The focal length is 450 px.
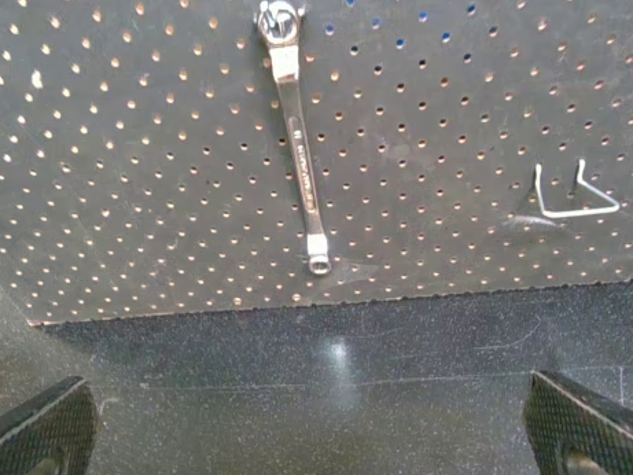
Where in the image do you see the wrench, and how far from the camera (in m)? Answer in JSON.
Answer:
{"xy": [297, 128], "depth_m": 0.284}

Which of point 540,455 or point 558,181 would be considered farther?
point 558,181

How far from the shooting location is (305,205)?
0.317 metres

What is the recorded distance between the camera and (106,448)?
1.070 feet

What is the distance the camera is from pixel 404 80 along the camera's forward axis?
0.878 feet

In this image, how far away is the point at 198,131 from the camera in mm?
289

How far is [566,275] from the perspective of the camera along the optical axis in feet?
1.192

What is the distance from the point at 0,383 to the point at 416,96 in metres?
0.410

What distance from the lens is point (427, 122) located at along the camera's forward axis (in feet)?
0.933

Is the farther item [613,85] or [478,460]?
[478,460]

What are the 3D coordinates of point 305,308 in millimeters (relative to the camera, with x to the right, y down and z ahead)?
(-10, 62, 388)

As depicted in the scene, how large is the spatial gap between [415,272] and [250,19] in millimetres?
223

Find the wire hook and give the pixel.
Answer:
[573,194]

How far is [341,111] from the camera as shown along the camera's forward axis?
28.0 centimetres

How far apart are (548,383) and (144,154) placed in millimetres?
280

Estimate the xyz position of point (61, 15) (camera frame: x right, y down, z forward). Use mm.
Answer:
(-145, -126, 246)

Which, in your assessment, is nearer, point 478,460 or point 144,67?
point 144,67

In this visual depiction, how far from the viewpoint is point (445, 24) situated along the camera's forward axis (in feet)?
0.814

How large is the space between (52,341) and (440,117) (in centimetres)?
38.1
